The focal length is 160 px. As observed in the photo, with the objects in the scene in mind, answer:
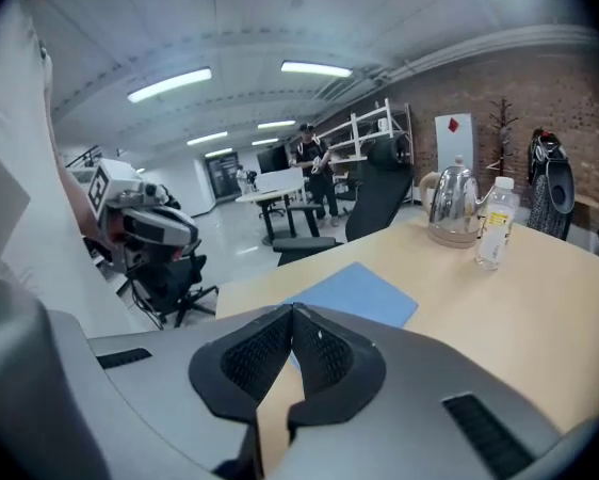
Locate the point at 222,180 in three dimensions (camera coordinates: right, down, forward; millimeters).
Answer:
(-2759, -2097, 5149)

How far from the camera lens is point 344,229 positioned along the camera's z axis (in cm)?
247.7

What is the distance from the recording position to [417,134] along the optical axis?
7.465 ft

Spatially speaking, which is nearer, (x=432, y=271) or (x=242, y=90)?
(x=432, y=271)

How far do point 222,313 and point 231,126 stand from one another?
5410 mm

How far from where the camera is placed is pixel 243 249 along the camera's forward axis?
95.57 inches

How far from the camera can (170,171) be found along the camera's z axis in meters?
4.054

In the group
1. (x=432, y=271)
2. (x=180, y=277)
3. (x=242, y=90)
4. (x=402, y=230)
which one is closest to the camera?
(x=432, y=271)

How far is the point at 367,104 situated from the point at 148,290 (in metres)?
4.824

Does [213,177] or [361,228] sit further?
[213,177]

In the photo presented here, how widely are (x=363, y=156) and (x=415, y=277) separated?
12.150 feet

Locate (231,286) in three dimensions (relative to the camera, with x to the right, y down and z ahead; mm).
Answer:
(-168, 118, 379)

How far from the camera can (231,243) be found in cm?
266.9

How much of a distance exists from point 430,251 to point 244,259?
6.889 feet

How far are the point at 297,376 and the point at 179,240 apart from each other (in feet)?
0.761

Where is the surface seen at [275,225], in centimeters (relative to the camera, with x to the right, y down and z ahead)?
(-46.9, -28.1, 312.2)

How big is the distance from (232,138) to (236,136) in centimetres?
20.7

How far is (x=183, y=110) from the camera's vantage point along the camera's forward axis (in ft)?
7.795

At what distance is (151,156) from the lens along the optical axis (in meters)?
3.663

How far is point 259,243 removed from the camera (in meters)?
2.518

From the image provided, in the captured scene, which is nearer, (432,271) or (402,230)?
(432,271)

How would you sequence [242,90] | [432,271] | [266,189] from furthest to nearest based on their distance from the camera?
[242,90] > [266,189] > [432,271]

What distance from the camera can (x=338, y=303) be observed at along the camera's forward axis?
273mm
